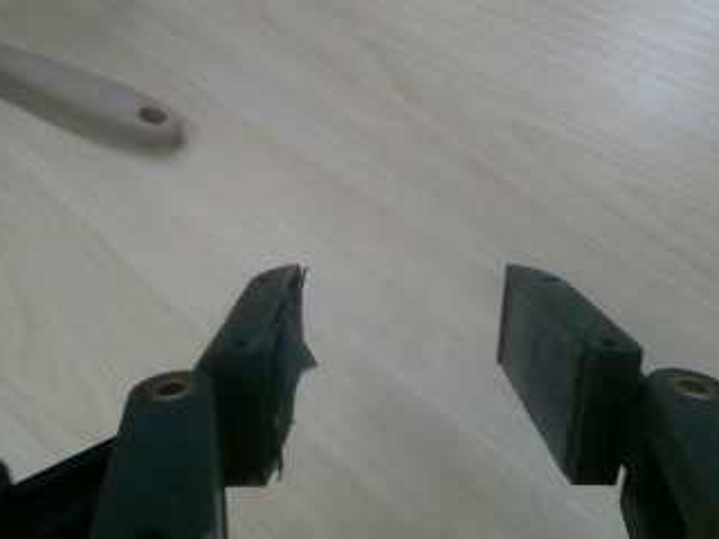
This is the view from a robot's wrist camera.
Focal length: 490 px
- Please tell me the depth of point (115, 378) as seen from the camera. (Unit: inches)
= 6.8
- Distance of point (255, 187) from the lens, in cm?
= 20.5
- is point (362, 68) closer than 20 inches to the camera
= Yes.
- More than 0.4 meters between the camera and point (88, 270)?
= No.
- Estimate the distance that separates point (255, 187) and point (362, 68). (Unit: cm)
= 8.1
